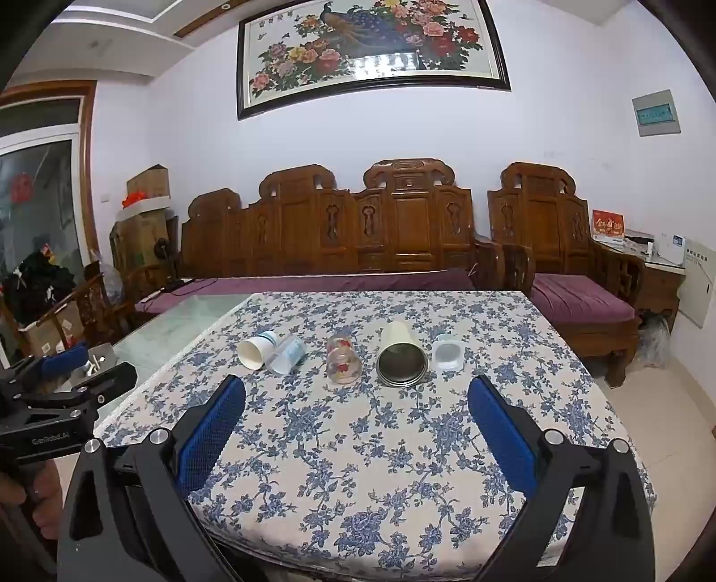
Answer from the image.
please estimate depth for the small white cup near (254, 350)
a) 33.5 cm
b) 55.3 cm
b
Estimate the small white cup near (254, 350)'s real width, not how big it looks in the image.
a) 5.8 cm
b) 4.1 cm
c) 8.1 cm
a
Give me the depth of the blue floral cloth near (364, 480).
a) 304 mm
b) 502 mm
a
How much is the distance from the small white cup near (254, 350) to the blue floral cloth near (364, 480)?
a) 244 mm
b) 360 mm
b
